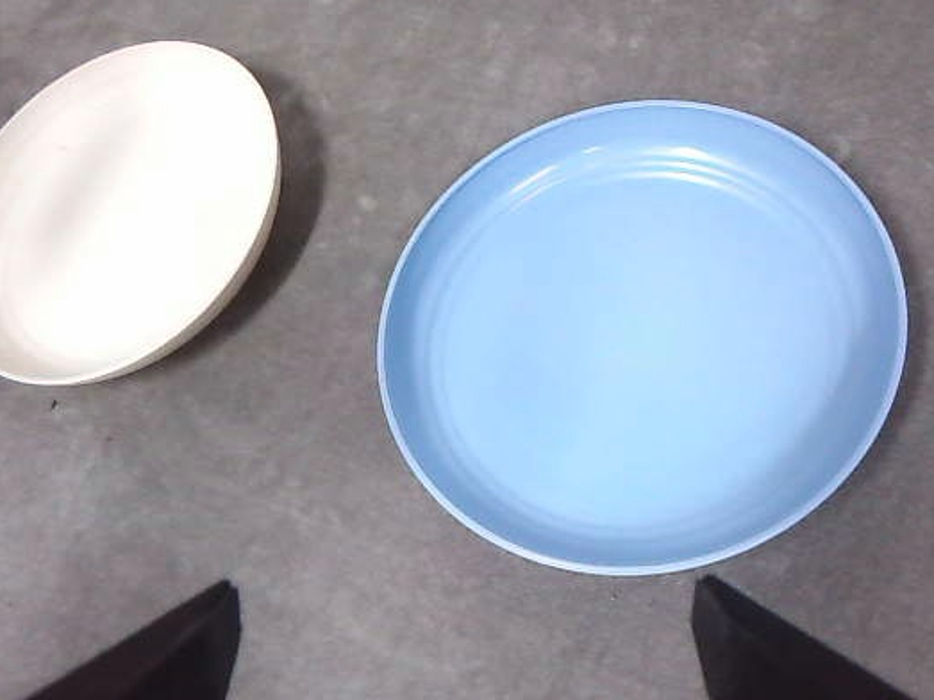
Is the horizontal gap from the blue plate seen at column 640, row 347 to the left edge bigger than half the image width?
yes
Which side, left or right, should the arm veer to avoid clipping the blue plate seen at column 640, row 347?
left
